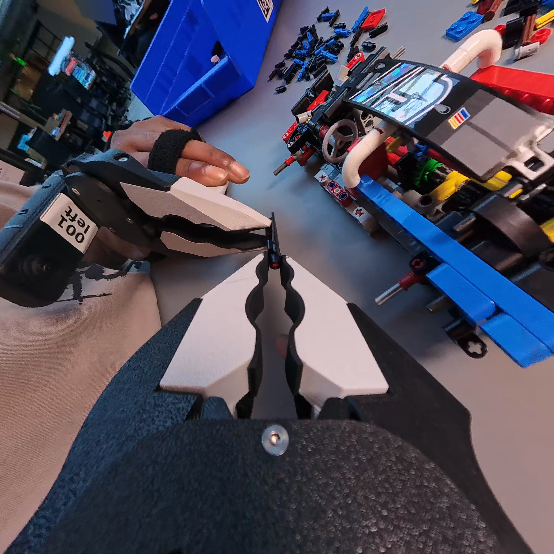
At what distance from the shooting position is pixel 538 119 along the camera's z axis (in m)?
0.074

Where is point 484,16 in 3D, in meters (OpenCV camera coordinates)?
(0.142, -0.178, 0.158)

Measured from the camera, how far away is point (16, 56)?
4125 mm

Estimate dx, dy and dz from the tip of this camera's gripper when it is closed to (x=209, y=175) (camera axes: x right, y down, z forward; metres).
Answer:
(-0.047, -0.056, 0.008)

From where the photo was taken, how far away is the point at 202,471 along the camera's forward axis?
4.5 centimetres

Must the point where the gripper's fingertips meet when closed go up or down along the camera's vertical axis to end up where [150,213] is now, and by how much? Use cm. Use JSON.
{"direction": "up", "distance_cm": 3.1}

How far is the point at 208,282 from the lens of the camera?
25.5cm

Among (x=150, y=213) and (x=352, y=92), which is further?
(x=150, y=213)

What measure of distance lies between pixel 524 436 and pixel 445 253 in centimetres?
8.1

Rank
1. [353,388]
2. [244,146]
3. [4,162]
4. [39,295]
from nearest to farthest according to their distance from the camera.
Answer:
1. [353,388]
2. [39,295]
3. [244,146]
4. [4,162]

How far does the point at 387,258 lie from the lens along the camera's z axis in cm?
14.9

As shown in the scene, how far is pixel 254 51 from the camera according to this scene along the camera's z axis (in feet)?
1.102

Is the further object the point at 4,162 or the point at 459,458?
the point at 4,162

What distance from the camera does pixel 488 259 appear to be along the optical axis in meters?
0.081

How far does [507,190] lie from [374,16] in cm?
27.2

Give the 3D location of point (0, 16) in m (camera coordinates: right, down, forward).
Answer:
(-4.628, -4.367, 3.894)

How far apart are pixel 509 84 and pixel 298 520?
0.161m

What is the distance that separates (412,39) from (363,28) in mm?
66

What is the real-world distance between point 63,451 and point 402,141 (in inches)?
11.51

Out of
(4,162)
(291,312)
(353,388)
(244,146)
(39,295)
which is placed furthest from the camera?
(4,162)

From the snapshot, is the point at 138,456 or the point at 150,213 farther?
the point at 150,213

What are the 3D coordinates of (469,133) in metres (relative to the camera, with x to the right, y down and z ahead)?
(0.068, -0.050, 0.082)

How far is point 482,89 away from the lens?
8.2 cm

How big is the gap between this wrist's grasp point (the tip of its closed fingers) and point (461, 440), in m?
0.120

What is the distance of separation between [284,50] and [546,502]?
1.559ft

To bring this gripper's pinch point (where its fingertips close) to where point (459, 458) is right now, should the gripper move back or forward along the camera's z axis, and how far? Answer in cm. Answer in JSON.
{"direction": "back", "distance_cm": 10.2}

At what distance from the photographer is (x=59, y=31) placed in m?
4.266
